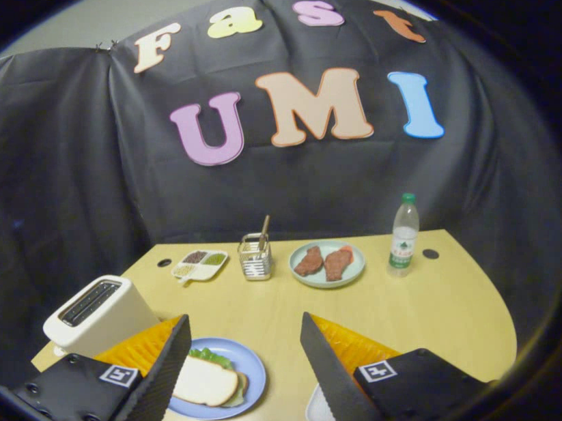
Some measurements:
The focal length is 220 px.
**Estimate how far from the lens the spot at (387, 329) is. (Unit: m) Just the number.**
0.35

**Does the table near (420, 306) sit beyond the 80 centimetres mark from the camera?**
No.

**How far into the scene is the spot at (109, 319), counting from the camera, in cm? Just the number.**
24

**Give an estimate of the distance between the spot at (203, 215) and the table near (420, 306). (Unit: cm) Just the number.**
85

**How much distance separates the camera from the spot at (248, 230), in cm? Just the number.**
90

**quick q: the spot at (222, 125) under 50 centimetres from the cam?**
No.

